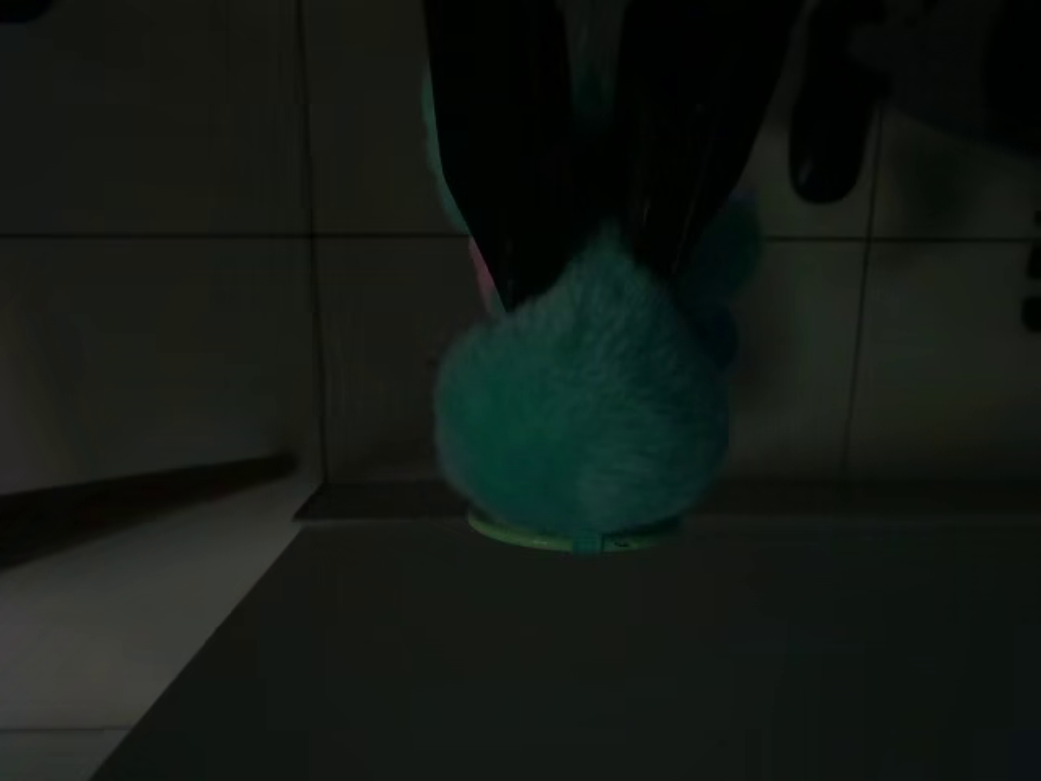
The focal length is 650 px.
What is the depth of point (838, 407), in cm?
73.3
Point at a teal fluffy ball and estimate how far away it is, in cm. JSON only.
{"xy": [579, 405], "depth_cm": 7.7}
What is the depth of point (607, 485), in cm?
8.1
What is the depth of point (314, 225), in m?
0.667
